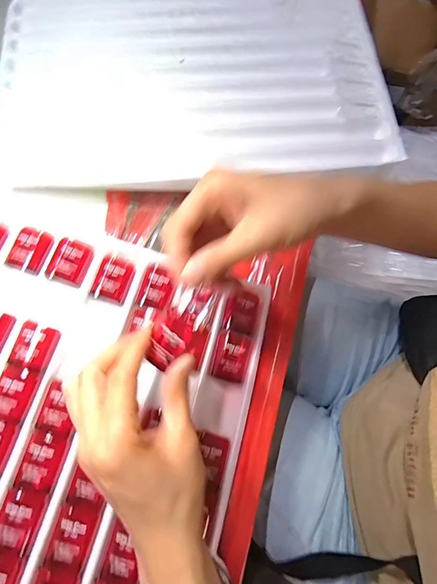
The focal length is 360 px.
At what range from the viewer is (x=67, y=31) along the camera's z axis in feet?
1.23

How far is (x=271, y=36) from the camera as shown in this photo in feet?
1.20

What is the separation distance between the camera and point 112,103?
36.8cm

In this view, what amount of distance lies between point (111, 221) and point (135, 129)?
3.91 inches

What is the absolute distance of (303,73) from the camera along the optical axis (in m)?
0.36

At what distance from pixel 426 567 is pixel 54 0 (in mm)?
631

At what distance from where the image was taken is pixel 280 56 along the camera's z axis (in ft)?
1.20

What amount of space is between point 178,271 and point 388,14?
1196 mm

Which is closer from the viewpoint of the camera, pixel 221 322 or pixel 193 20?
pixel 221 322

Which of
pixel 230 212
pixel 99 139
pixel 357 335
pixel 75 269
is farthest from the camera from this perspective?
pixel 357 335

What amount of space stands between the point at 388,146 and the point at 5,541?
1.493 ft

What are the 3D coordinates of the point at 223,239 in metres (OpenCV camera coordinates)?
(0.003, -0.034, 0.226)

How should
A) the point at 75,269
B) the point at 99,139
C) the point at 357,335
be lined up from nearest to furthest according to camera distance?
the point at 75,269, the point at 99,139, the point at 357,335

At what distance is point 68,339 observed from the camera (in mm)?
323

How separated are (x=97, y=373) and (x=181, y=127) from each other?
0.871ft

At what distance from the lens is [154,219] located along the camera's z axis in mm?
374

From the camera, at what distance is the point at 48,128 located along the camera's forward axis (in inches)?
14.21

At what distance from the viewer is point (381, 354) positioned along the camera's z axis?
41.0 centimetres

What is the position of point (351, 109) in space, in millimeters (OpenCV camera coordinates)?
(133, -183, 347)

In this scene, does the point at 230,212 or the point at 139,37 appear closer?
the point at 230,212

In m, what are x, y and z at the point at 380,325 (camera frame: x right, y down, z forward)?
(0.189, 0.038, 0.417)

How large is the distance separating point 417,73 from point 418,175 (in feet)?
1.80
